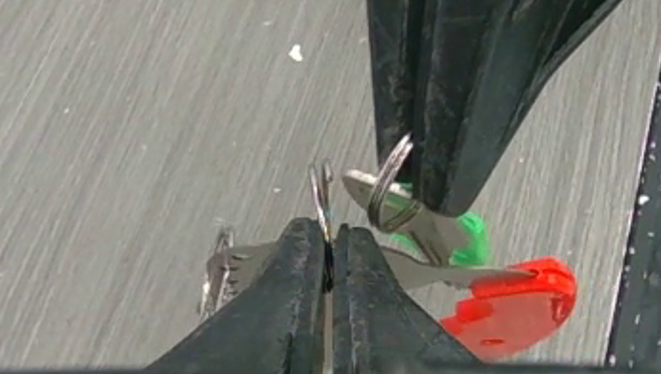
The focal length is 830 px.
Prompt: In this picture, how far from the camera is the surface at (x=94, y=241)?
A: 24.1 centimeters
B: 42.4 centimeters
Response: B: 42.4 centimeters

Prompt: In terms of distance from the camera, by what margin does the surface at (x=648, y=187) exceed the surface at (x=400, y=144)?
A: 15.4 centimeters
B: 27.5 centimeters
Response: B: 27.5 centimeters

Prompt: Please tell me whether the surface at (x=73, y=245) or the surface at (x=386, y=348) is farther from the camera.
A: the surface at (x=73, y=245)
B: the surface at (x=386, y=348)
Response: A: the surface at (x=73, y=245)

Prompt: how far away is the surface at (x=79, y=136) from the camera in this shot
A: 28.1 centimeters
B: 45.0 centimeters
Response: B: 45.0 centimeters

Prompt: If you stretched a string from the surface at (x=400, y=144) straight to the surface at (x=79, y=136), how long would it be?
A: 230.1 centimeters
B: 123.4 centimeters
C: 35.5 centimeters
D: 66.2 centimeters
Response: C: 35.5 centimeters

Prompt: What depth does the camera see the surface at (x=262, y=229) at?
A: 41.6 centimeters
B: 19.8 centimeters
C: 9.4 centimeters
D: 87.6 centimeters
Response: A: 41.6 centimeters

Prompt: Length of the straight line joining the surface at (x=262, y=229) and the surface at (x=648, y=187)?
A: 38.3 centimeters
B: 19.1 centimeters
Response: B: 19.1 centimeters

